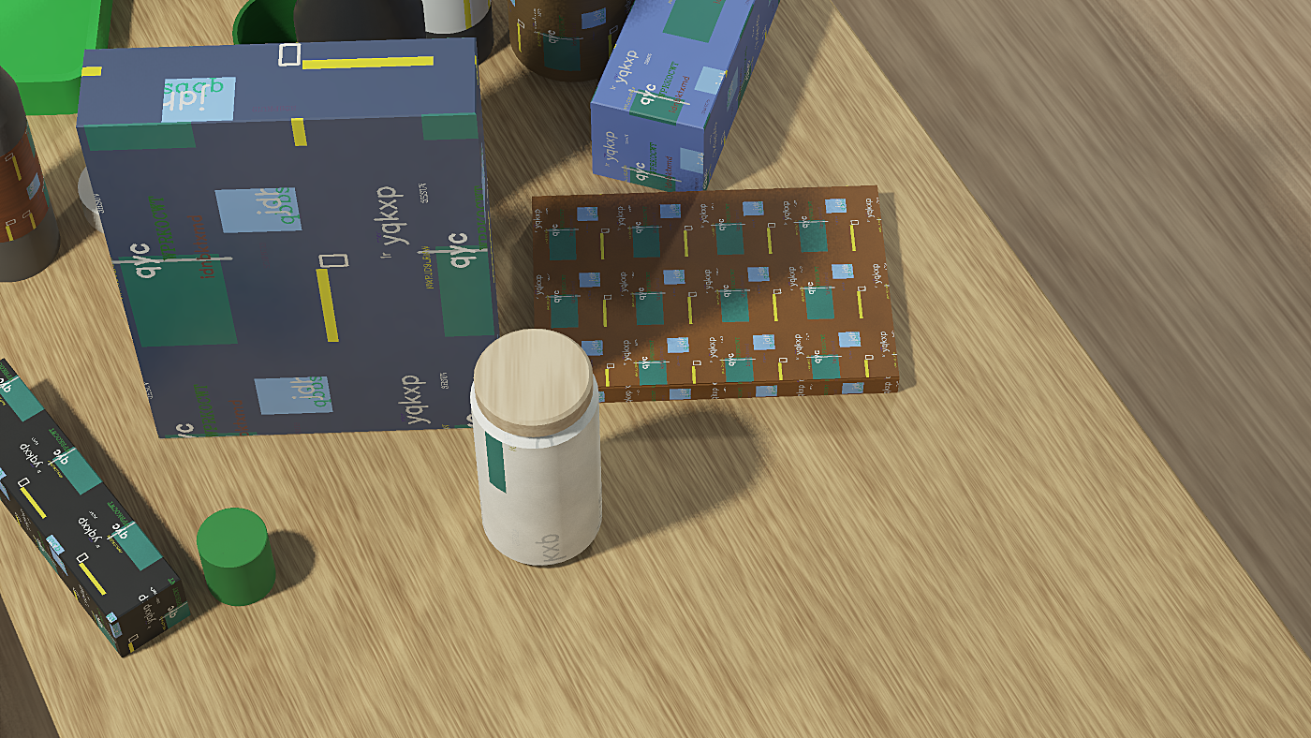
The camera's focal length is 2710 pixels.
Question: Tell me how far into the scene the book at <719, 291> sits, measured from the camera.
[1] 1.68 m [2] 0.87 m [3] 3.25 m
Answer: [1] 1.68 m

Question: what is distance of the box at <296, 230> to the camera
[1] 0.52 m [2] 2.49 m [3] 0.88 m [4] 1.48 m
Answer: [4] 1.48 m

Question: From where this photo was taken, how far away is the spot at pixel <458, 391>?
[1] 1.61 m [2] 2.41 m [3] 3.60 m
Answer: [1] 1.61 m

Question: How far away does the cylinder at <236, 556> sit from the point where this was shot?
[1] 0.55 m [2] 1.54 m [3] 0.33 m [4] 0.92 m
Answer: [2] 1.54 m

